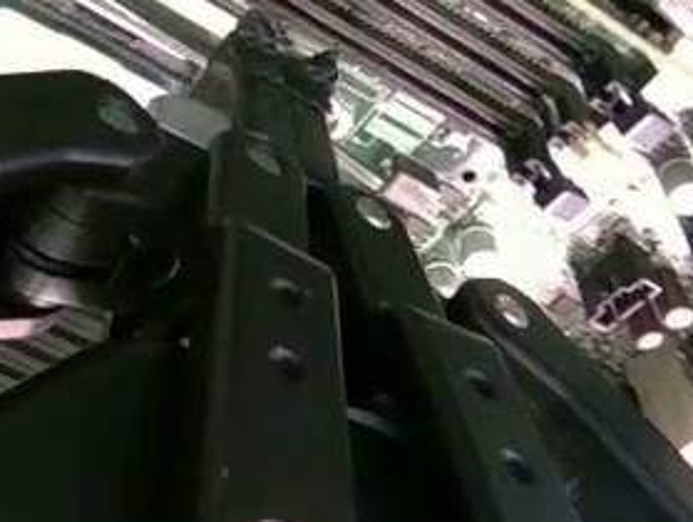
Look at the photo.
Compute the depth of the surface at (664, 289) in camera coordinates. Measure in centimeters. roughly 21.8cm
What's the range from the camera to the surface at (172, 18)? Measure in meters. roughly 0.174m
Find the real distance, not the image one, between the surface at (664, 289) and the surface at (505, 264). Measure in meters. roughly 0.032m
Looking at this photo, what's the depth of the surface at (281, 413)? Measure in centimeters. roughly 7.8cm
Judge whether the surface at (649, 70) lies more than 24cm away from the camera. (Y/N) N
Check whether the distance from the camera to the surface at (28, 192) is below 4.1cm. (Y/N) N
